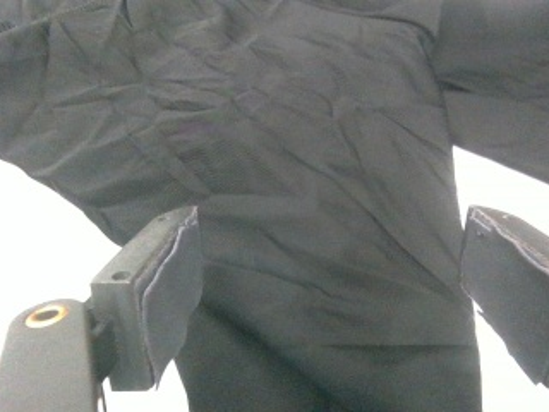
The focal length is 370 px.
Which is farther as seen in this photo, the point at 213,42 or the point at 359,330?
the point at 213,42

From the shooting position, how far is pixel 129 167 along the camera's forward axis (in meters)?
0.16

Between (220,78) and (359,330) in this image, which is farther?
(220,78)

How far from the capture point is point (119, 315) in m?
0.06

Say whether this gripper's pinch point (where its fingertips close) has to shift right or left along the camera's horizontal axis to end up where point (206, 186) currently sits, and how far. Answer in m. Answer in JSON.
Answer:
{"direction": "left", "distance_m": 0.041}

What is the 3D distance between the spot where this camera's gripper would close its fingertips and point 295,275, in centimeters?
2.0

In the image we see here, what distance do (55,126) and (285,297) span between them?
0.13m

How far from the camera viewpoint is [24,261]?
138 millimetres

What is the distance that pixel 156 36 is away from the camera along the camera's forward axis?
20.7 centimetres

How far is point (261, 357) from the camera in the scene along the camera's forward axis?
0.348ft

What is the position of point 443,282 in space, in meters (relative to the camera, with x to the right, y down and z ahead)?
(0.060, 0.027, 0.128)

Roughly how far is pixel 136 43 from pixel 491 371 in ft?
0.73

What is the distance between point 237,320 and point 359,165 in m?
0.09

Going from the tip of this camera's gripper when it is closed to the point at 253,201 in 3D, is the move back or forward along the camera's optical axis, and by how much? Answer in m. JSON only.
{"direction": "forward", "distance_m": 0.021}

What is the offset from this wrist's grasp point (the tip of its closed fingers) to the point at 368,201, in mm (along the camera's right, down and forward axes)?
(21, -9, 34)

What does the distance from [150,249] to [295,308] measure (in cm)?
5.4

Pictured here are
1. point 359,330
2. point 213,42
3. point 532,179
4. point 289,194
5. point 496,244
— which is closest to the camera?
point 496,244

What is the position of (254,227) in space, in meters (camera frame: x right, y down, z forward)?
(-0.007, 0.007, 0.129)

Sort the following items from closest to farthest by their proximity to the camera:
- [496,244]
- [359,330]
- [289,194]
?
[496,244] → [359,330] → [289,194]

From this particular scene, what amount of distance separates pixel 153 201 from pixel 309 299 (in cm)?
7.1

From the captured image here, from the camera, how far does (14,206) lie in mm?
149

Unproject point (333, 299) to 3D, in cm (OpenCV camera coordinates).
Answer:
(1.9, 3.0, 11.7)

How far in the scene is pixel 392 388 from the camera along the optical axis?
0.10 meters

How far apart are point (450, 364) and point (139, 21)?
0.739ft

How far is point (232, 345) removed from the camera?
0.11 metres

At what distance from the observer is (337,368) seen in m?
0.10

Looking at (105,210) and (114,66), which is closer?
(105,210)
